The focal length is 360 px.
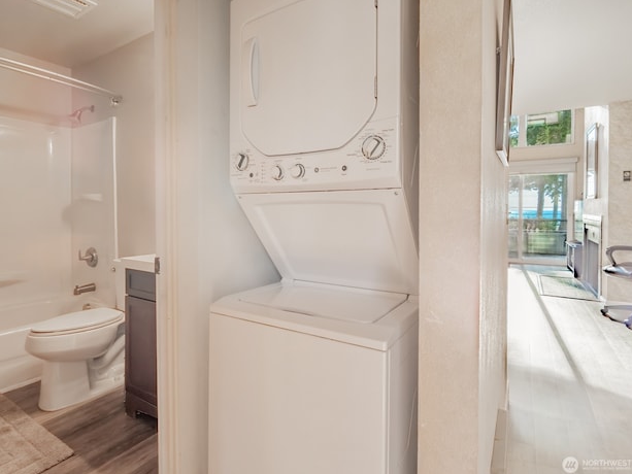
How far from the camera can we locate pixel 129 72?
8.84 ft

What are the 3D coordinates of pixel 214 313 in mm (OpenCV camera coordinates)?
(-353, 268, 1243)

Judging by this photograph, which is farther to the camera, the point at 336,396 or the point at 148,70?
the point at 148,70

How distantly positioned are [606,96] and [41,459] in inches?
246

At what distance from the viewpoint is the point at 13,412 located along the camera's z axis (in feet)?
6.93

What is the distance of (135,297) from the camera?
2012 mm

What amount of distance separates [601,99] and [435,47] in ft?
16.8

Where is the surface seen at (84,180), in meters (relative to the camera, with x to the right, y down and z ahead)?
(-2.03, -0.49, 3.11)

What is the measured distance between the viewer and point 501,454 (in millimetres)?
1721

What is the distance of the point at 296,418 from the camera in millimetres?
1056

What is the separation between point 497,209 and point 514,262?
7.54 meters

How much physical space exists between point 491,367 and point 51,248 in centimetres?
348

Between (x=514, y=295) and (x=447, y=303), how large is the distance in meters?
4.93

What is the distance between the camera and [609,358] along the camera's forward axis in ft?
9.42

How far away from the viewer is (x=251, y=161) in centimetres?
127

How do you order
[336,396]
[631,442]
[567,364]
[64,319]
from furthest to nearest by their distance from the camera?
[567,364]
[64,319]
[631,442]
[336,396]

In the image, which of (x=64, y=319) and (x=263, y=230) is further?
(x=64, y=319)

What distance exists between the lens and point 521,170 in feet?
25.3

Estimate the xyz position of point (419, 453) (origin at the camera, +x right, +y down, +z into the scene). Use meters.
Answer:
(0.26, 0.55, 0.90)

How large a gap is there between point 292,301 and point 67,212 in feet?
9.73

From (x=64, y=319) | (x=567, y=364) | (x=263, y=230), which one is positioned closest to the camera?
(x=263, y=230)

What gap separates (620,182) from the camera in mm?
4607
